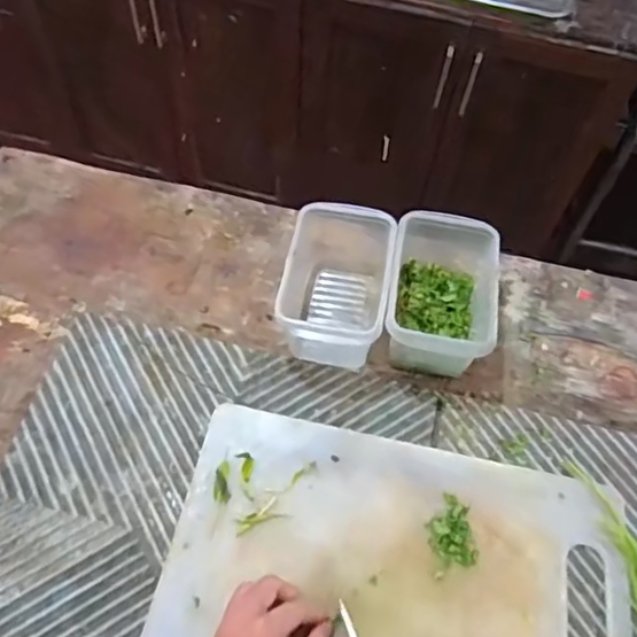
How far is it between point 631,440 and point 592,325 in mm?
132

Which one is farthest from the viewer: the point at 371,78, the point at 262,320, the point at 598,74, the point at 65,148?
the point at 65,148

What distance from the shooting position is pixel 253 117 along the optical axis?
154.6 centimetres

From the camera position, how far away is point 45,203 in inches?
31.12

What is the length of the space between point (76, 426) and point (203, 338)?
153 millimetres

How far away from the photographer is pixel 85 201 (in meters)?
0.802

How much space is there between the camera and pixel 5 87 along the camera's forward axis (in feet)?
5.821

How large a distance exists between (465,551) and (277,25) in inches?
44.81

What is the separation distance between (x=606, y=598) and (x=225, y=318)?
1.477 feet

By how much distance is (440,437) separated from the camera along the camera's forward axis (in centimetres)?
66.5

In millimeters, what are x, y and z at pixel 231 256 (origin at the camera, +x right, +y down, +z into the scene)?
(-102, -74, 766)

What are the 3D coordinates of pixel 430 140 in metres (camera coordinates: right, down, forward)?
(0.252, -0.398, 1.431)

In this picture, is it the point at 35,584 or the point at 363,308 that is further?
the point at 363,308

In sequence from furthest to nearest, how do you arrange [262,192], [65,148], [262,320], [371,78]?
1. [65,148]
2. [262,192]
3. [371,78]
4. [262,320]

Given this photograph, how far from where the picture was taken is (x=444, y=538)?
1.978 feet

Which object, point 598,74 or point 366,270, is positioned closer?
point 366,270

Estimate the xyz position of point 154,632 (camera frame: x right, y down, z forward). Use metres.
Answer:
(-0.134, 0.256, 0.561)

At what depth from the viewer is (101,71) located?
1.637 meters

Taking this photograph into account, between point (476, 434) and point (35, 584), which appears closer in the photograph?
point (35, 584)

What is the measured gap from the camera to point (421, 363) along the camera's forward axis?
2.201 ft

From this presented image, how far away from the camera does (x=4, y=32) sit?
5.217 ft

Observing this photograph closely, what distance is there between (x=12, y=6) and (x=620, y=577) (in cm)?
167.8

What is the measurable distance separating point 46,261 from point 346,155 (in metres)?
0.935
